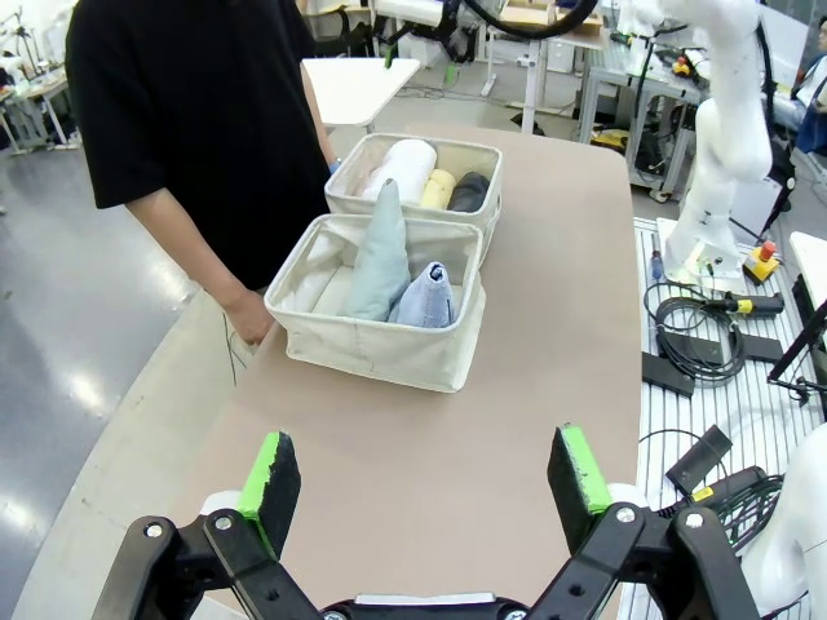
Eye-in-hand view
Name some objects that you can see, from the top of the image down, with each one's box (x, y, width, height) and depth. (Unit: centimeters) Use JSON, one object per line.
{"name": "white table", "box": [304, 58, 116, 75], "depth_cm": 142.3}
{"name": "white fabric storage basket", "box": [326, 133, 177, 125], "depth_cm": 87.9}
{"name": "white rolled towel", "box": [361, 140, 76, 65], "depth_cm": 82.4}
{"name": "yellow rolled cloth", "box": [420, 169, 36, 42], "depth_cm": 85.3}
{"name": "dark gray rolled cloth", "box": [447, 172, 43, 41], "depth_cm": 84.2}
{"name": "light green cloth", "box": [344, 180, 67, 142], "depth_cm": 69.8}
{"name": "white fabric storage basket", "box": [265, 214, 221, 179], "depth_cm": 77.1}
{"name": "black power adapter", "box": [665, 425, 68, 71], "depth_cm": 68.2}

